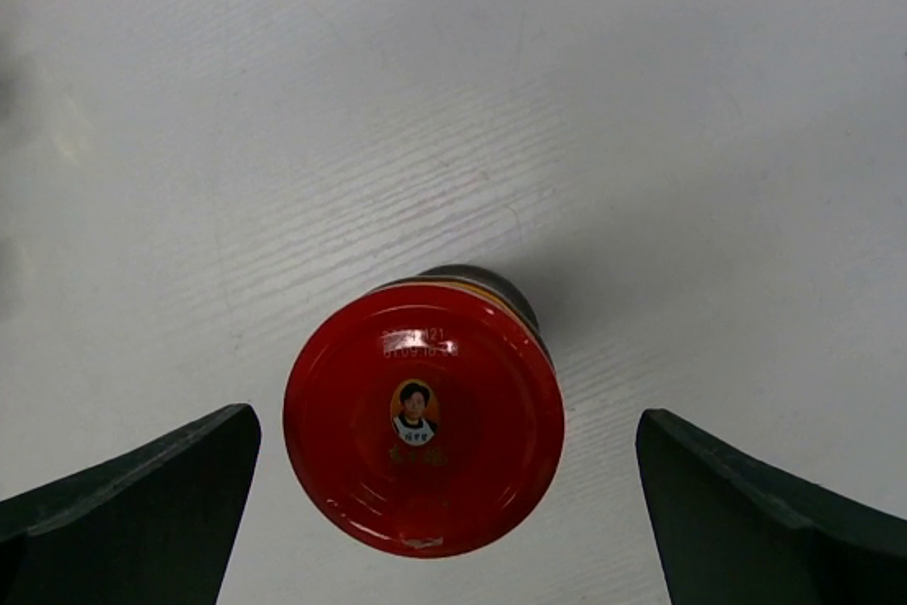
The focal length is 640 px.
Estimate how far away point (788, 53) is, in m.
0.253
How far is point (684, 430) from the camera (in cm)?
12.5
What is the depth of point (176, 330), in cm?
28.3
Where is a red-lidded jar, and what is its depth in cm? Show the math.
Position in the image: (423, 410)
Opposite edges: (380, 288), (467, 550)
Size in pixels = √((467 - 380)² + (550 - 288)²) = 276 px
Real size ≈ 6.2 cm
Distance from the camera = focal length × real size / size in pixels = 640 × 6.2 / 276 = 14.4 cm
